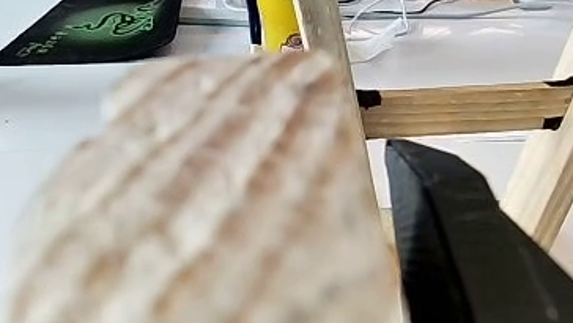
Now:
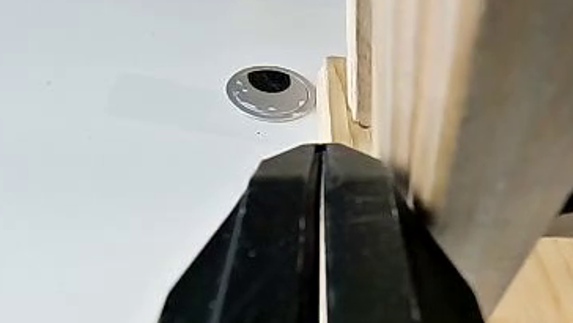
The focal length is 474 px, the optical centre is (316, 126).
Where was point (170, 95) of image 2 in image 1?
hidden
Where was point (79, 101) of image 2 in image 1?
hidden
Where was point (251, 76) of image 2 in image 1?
hidden
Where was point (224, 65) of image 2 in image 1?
hidden
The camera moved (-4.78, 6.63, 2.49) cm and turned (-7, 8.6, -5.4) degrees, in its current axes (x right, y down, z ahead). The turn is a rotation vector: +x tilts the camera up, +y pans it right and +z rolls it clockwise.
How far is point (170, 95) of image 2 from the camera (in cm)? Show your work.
Match in image 1: hidden, so can't triangulate
Depth by eye ≈ 29.5 cm
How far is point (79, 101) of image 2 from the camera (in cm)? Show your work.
Match in image 1: hidden, so can't triangulate
Depth by eye ≈ 27.9 cm
